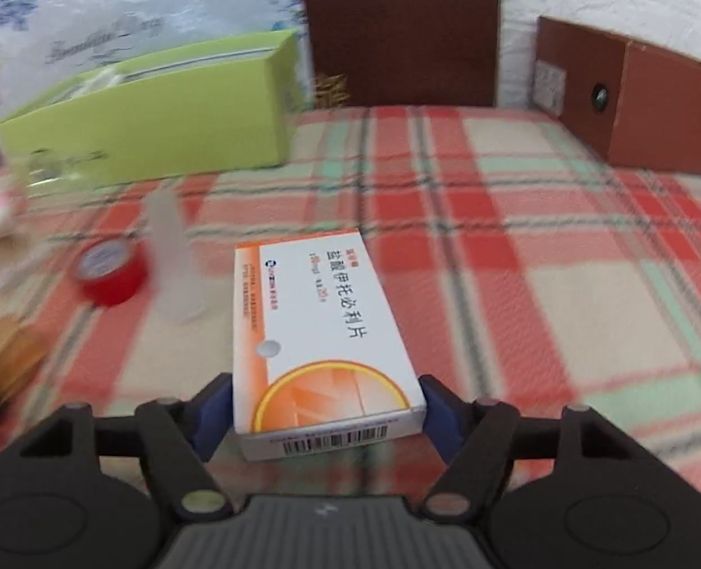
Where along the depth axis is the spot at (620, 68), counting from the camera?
24.6 centimetres

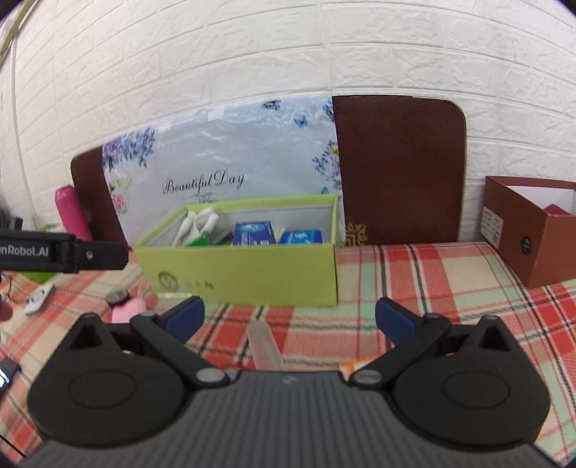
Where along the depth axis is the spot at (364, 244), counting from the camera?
44.8 centimetres

